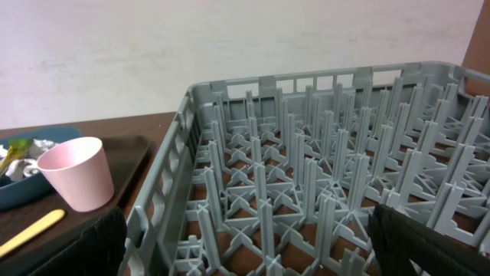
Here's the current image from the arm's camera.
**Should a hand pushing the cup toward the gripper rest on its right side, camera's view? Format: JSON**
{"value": "no"}

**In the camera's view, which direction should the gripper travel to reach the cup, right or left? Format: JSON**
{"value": "left"}

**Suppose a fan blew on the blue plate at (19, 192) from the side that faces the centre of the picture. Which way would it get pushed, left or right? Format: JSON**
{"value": "left"}

